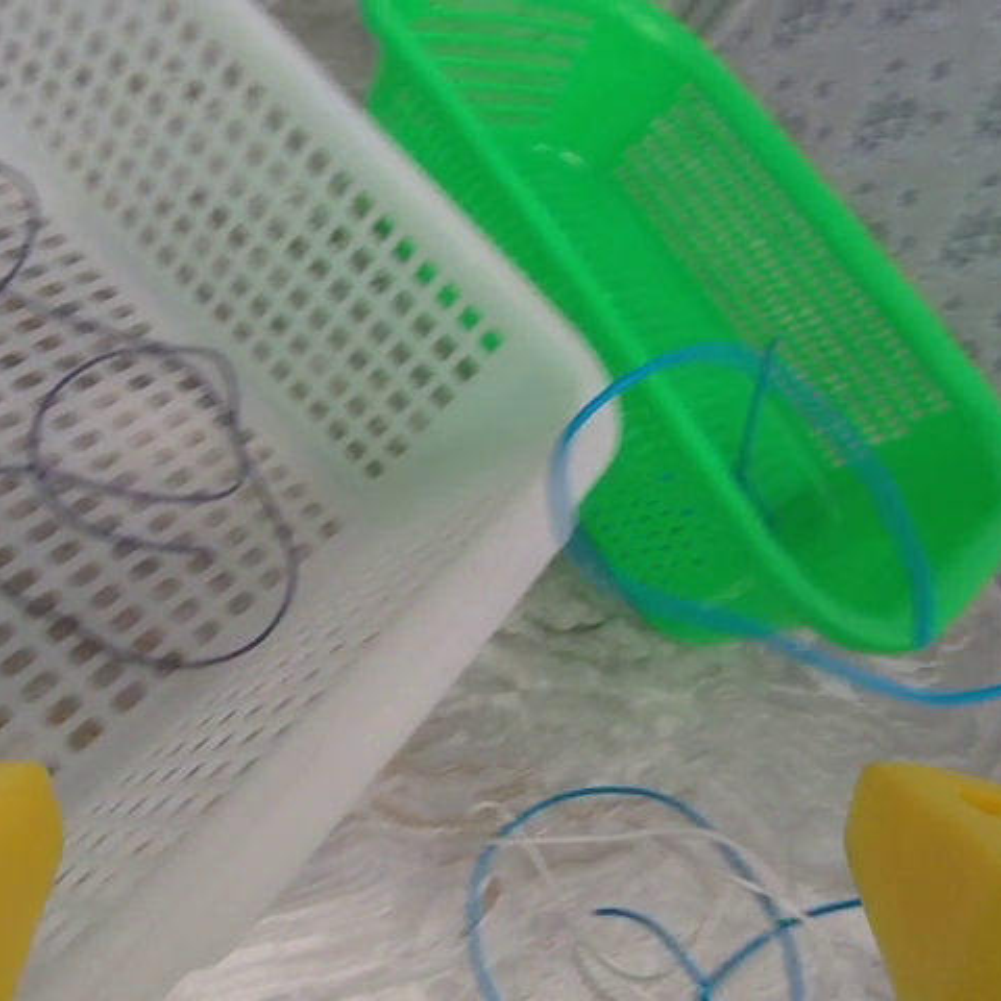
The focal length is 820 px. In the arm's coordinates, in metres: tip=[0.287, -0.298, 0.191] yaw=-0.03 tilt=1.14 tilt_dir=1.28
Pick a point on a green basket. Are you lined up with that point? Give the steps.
Green basket: pixel (949, 416)
Spot straight below the gripper: (265, 903)
Gap right in the image ≈ 0.351 m
Gap up in the image ≈ 0.270 m
Image right, in the arm's axes = (cos(yaw), sin(yaw)) = (cos(-0.03), sin(-0.03)) = (1.000, -0.030)
Image up, in the arm's axes = (-sin(yaw), cos(yaw)) = (0.030, 1.000)
Move = gap right × image right + gap up × image up = 0.351 × (1.000, -0.030) + 0.270 × (0.030, 1.000) = (0.359, 0.259) m
Target = tip + move = (0.287, -0.298) + (0.359, 0.259) = (0.646, -0.039) m
Distance to move = √(0.359² + 0.259²) = 0.443 m
Lined up (within 0.02 m)? 0.443 ≥ 0.02, so no
